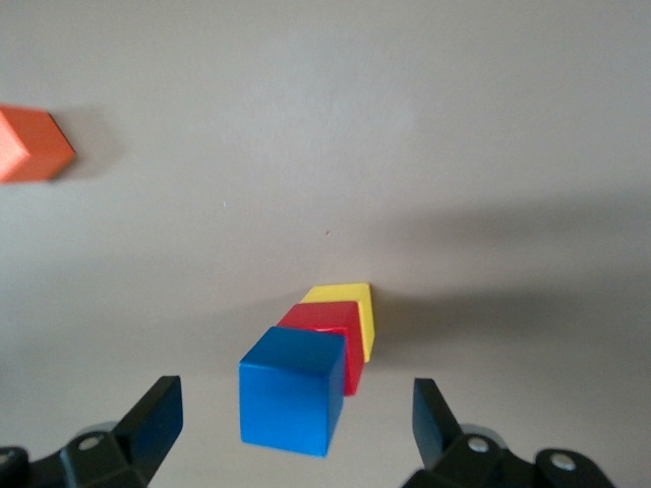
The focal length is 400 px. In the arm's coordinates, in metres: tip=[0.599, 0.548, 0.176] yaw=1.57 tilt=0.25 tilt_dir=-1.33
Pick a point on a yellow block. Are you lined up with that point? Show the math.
Yellow block: at (351, 292)
Going straight down, the gripper lands at: (326, 345)
Gap right in the picture ≈ -0.006 m, ignoring height (the point only appears right of the landing spot because of the viewpoint)
Gap up in the picture ≈ -0.004 m
Picture right, in the arm's axes = (cos(yaw), sin(yaw)) = (cos(1.57), sin(1.57)) = (0.001, 1.000)
Picture up, in the arm's axes = (-sin(yaw), cos(yaw)) = (-1.000, 0.001)
Move = gap right * picture right + gap up * picture up = -0.006 * (0.001, 1.000) + (-0.004) * (-1.000, 0.001) = (0.004, -0.006) m
New position = tip + move = (0.599, 0.548) + (0.004, -0.006) = (0.603, 0.542) m
Distance to move = sqrt(0.004^2 + (-0.006)^2) = 0.007 m
Lined up (within 0.02 m)? 0.007 < 0.02, so yes
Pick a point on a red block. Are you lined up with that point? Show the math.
Red block: at (333, 317)
Going straight down, the gripper lands at: (326, 345)
Gap right in the picture ≈ -0.008 m
Gap up in the picture ≈ -0.004 m
Picture right, in the arm's axes = (cos(yaw), sin(yaw)) = (cos(1.57), sin(1.57)) = (0.001, 1.000)
Picture up, in the arm's axes = (-sin(yaw), cos(yaw)) = (-1.000, 0.001)
Move = gap right * picture right + gap up * picture up = -0.008 * (0.001, 1.000) + (-0.004) * (-1.000, 0.001) = (0.004, -0.008) m
New position = tip + move = (0.599, 0.548) + (0.004, -0.008) = (0.603, 0.540) m
Distance to move = sqrt(0.004^2 + (-0.008)^2) = 0.009 m
Lined up (within 0.02 m)? 0.009 < 0.02, so yes
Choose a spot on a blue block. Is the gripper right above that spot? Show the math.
Blue block: at (292, 371)
Going straight down, the gripper lands at: (326, 345)
Gap right in the picture ≈ -0.011 m
Gap up in the picture ≈ -0.004 m
Picture right, in the arm's axes = (cos(yaw), sin(yaw)) = (cos(1.57), sin(1.57)) = (0.001, 1.000)
Picture up, in the arm's axes = (-sin(yaw), cos(yaw)) = (-1.000, 0.001)
Move = gap right * picture right + gap up * picture up = -0.011 * (0.001, 1.000) + (-0.004) * (-1.000, 0.001) = (0.004, -0.011) m
New position = tip + move = (0.599, 0.548) + (0.004, -0.011) = (0.603, 0.537) m
Distance to move = sqrt(0.004^2 + (-0.011)^2) = 0.012 m
Lined up (within 0.02 m)? 0.012 < 0.02, so yes
